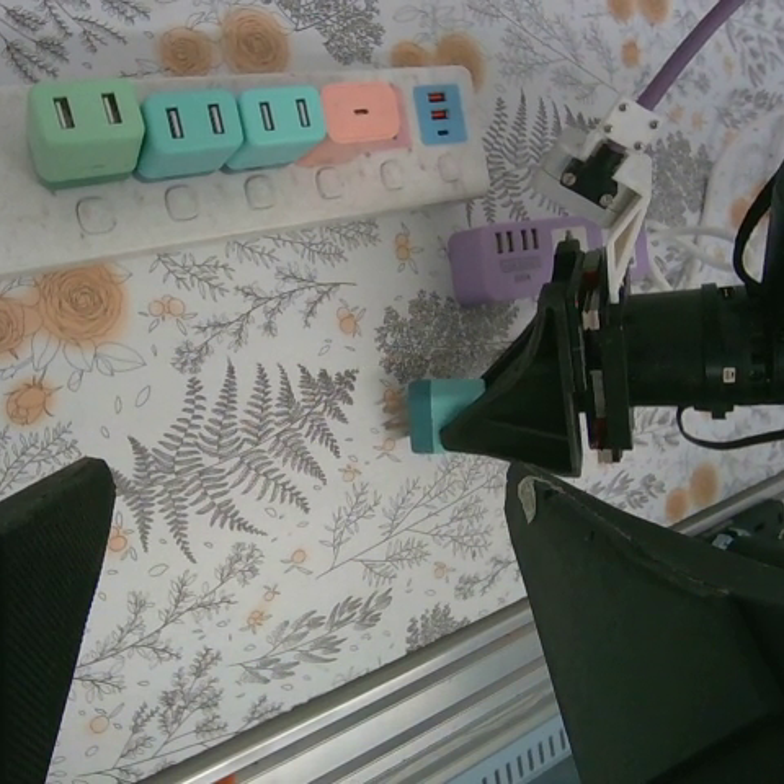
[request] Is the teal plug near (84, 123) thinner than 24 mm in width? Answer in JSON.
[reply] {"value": false}
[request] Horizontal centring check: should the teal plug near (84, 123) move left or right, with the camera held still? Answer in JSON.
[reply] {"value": "right"}
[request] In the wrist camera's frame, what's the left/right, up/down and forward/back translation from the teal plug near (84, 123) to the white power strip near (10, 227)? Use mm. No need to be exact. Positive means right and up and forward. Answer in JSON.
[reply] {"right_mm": -43, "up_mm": -31, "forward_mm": 32}
